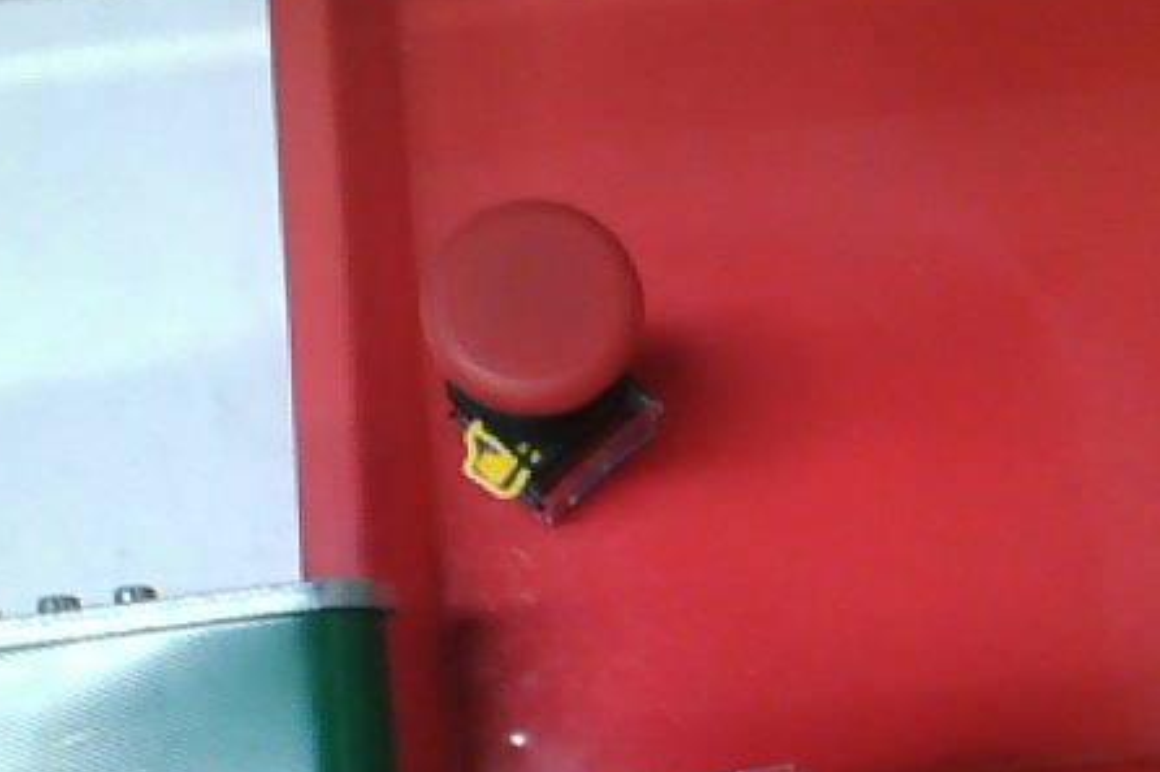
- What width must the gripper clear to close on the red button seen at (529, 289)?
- around 3.8 cm
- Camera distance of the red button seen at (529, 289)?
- around 22.6 cm
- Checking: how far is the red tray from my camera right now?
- around 29.2 cm
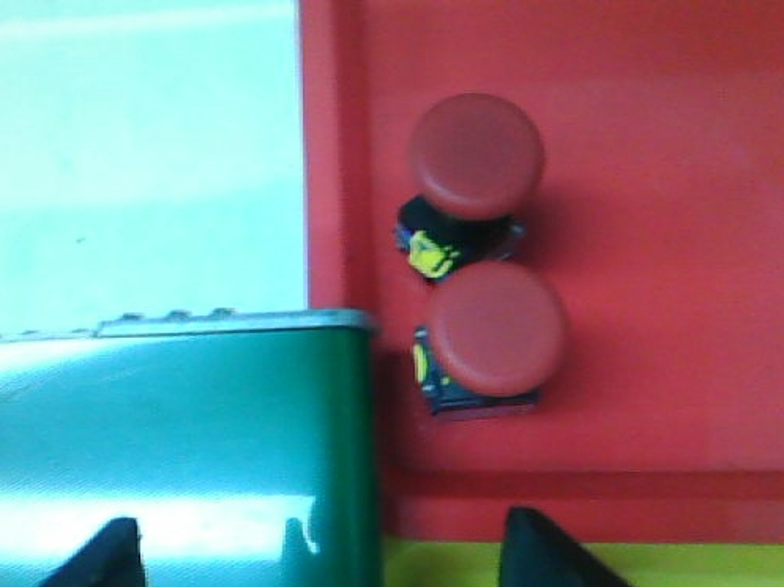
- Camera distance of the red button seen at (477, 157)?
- around 22.1 cm
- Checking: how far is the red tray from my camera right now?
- around 28.9 cm
